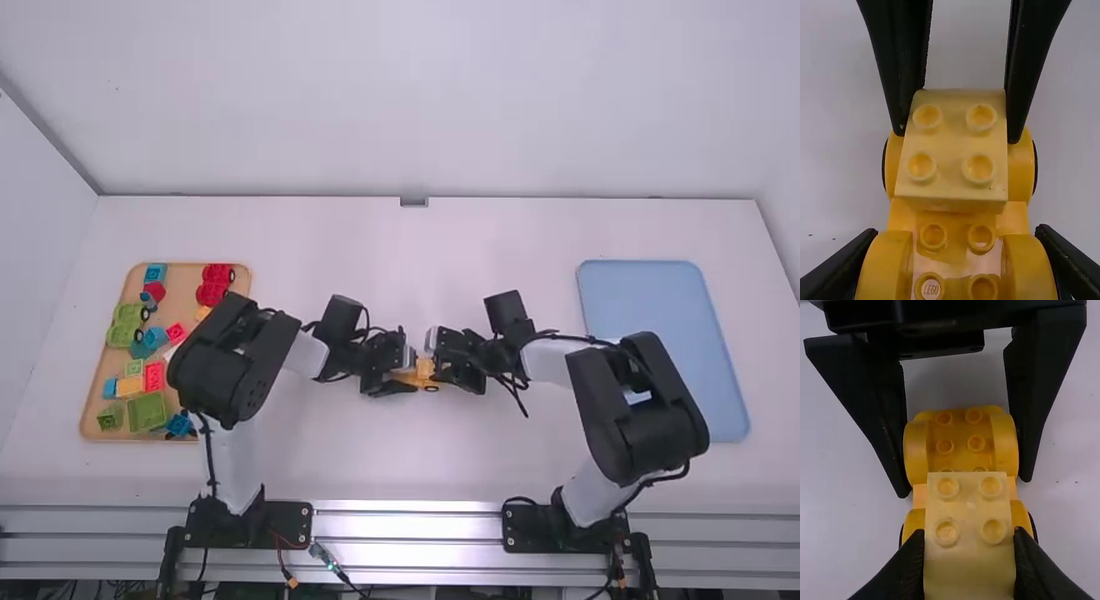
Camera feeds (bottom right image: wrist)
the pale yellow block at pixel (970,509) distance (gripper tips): 0.5 inches.
